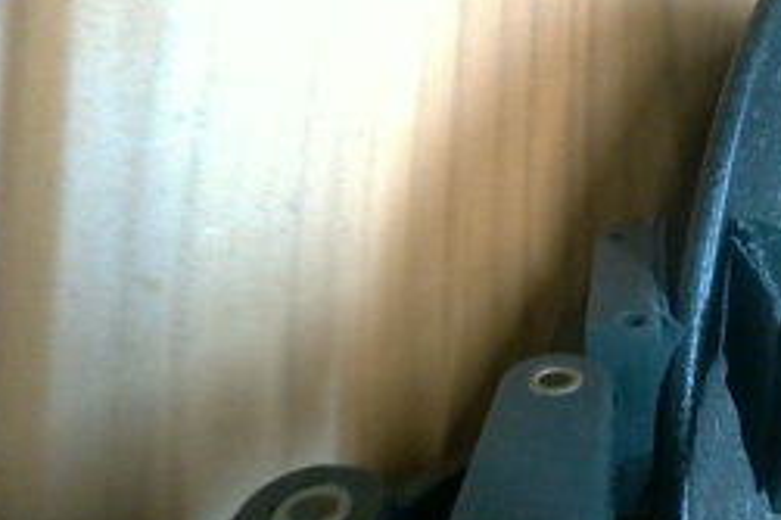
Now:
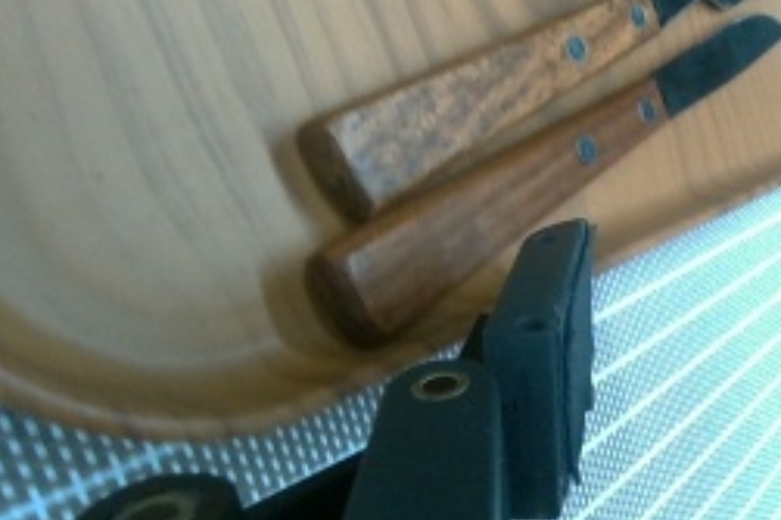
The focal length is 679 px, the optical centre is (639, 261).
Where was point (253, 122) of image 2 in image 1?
out of view
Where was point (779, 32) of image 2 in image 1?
out of view
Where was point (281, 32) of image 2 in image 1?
out of view
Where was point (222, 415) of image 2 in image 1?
out of view
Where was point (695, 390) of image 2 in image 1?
out of view
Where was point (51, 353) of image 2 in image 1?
out of view
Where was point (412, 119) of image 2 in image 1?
out of view
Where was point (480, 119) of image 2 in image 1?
out of view
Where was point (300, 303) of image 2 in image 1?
out of view
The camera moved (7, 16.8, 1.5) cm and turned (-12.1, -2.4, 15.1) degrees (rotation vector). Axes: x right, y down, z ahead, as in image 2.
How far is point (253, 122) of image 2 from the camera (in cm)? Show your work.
Same point in image 1: out of view, so can't triangulate
Depth by eye ≈ 9.8 cm
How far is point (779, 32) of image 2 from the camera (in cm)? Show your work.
Same point in image 1: out of view, so can't triangulate
Depth by eye ≈ 24.4 cm
